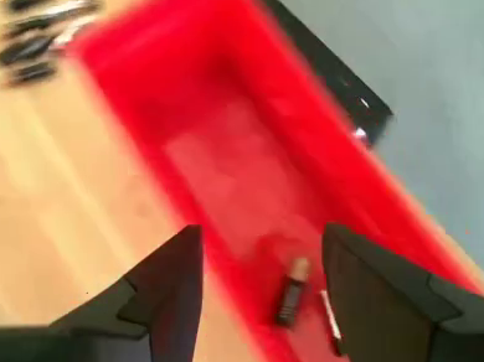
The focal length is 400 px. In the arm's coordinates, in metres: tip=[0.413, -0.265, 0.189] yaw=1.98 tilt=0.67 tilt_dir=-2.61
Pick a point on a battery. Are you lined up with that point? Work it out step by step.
Battery: at (292, 290)
Where the gripper would land, going straight down: (266, 282)
Offset right in the picture ≈ 0.017 m
Offset up in the picture ≈ -0.005 m
Picture right, in the arm's axes = (cos(yaw), sin(yaw)) = (cos(1.98), sin(1.98)) = (-0.398, 0.917)
Picture up, in the arm's axes = (-sin(yaw), cos(yaw)) = (-0.917, -0.398)
Move = offset right * picture right + offset up * picture up = 0.017 * (-0.398, 0.917) + (-0.005) * (-0.917, -0.398) = (-0.002, 0.018) m
New position = tip + move = (0.413, -0.265) + (-0.002, 0.018) = (0.411, -0.247) m
Length of the move = sqrt((-0.002)^2 + 0.018^2) = 0.018 m
Lined up (within 0.02 m)? 0.018 < 0.02, so yes
